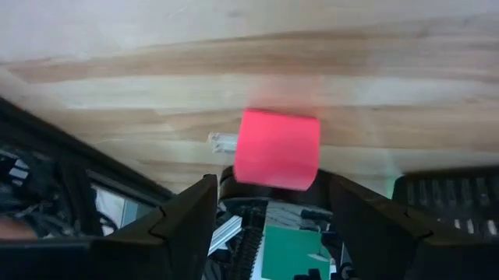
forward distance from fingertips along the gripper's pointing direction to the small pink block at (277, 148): 2 cm
